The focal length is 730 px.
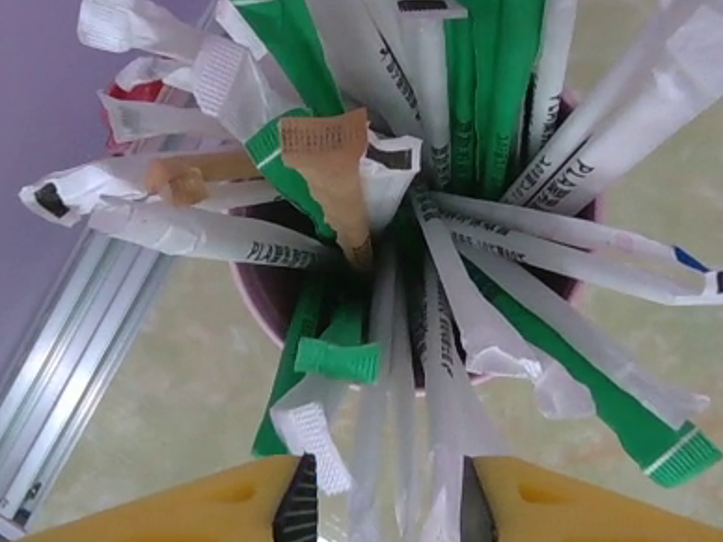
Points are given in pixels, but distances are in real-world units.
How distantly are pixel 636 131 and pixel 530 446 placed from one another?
0.751 ft

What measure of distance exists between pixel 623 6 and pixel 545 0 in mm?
224

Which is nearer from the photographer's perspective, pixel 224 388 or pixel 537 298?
pixel 537 298

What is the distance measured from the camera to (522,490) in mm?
80

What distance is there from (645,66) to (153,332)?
29.3cm

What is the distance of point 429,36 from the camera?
167 mm

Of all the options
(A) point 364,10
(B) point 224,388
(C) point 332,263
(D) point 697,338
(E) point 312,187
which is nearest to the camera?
(E) point 312,187

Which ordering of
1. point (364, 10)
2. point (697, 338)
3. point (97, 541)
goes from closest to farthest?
point (97, 541) < point (364, 10) < point (697, 338)

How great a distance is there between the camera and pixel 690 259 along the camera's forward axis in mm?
156

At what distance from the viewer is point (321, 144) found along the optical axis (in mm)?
121

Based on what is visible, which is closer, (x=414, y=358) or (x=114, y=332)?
(x=414, y=358)

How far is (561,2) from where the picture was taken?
141mm

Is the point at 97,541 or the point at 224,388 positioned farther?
the point at 224,388

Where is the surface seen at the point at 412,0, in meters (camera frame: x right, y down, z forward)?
(0.011, -0.057, 0.151)

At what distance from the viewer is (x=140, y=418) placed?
38.4cm

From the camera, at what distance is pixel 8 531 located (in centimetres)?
41.2

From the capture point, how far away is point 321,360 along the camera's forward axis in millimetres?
135

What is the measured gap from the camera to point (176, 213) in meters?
0.141

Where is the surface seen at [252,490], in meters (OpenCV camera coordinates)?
(-0.012, 0.023, 0.081)

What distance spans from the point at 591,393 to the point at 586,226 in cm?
4.4

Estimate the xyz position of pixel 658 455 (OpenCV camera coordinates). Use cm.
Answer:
(5.9, 3.7, 14.7)

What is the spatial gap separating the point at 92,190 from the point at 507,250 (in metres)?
0.111

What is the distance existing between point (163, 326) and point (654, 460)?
0.921 ft
